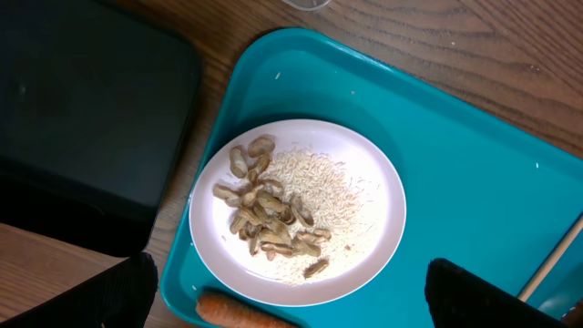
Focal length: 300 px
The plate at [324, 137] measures 7 inches across.
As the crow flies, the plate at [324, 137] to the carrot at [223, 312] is 8 inches.
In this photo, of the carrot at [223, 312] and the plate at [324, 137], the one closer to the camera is the plate.
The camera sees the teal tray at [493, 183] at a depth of 11 inches.
